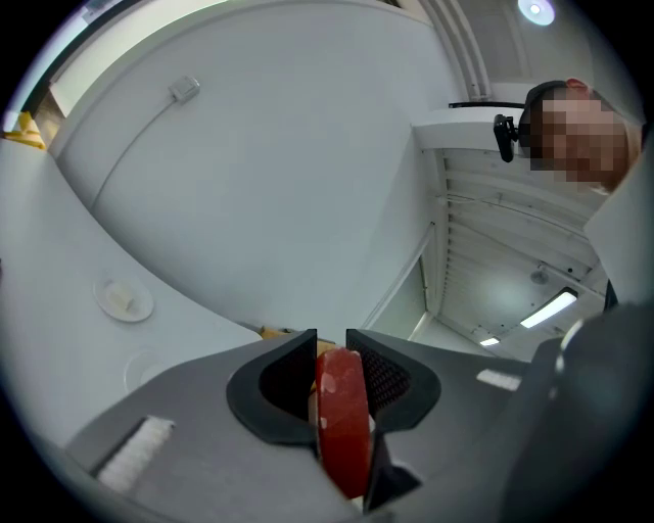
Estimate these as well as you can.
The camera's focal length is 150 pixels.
Compute the depth of the surface at (418, 310) in camera coordinates. Around 326.9 cm
How long would a straight line from the surface at (418, 310) to the surface at (388, 182) be? Around 336.8 cm
please estimate depth for the surface at (333, 242) Around 83.1 cm
By what amount is the surface at (437, 183) deeper than the surface at (388, 182)? Around 21.8 cm
Which is at a greater distance from the camera, the surface at (259, 241) or the surface at (382, 248)? The surface at (382, 248)
